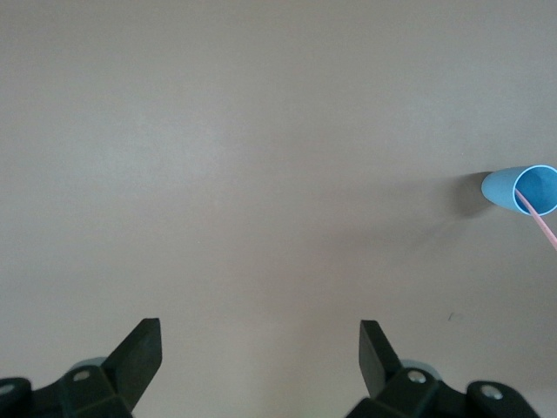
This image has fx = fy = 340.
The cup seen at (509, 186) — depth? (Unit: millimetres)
515 mm

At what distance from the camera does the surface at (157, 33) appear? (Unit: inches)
22 in

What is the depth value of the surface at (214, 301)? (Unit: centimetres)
64 cm

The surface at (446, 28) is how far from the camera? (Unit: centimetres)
57 cm

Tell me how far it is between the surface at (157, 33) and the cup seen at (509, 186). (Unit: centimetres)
62 cm

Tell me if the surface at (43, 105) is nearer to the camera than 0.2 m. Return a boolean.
false

